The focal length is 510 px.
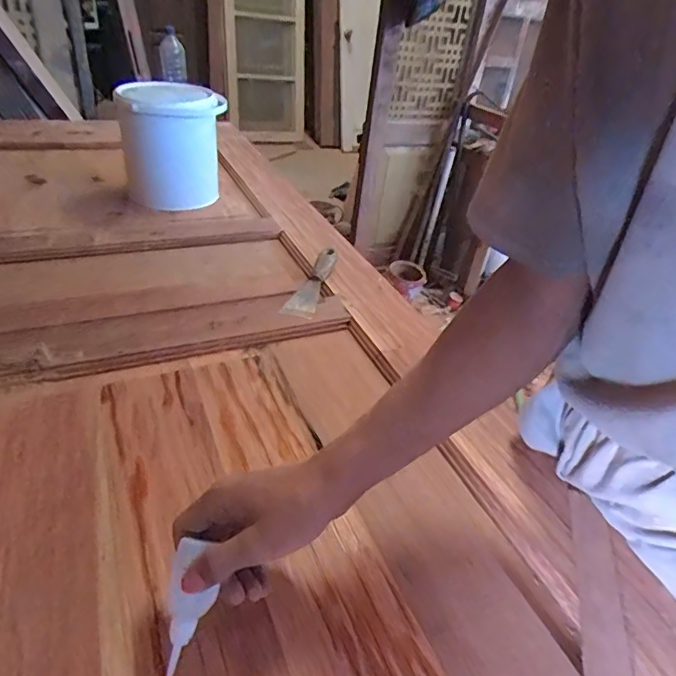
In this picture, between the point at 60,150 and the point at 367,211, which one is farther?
the point at 367,211

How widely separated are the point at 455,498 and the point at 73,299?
0.573 metres

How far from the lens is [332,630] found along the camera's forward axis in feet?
1.217

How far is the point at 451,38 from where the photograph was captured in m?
2.380

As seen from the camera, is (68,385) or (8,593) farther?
(68,385)

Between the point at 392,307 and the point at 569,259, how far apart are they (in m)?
0.420

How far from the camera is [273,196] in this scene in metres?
1.109

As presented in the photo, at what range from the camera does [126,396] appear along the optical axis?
1.825ft

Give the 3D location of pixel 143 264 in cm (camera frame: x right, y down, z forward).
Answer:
(-31.6, -12.0, 82.1)

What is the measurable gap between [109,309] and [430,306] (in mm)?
2113

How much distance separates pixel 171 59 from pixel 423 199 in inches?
52.25

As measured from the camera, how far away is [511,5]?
2345 mm

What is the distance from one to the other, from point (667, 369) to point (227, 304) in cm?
55.6

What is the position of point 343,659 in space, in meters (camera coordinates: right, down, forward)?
(0.004, 0.226, 0.356)

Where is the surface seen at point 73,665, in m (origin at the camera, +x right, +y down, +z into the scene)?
(-0.181, 0.225, 0.346)

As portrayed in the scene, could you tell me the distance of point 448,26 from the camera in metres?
2.354

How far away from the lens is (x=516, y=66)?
2512mm

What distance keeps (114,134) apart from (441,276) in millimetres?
1732

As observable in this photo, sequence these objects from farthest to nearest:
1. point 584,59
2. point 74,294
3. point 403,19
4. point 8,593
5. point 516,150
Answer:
point 403,19
point 74,294
point 8,593
point 516,150
point 584,59

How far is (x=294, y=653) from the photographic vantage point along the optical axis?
355 millimetres

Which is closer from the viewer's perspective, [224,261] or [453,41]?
[224,261]

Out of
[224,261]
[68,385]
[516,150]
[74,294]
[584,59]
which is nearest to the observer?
[584,59]

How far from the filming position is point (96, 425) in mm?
517
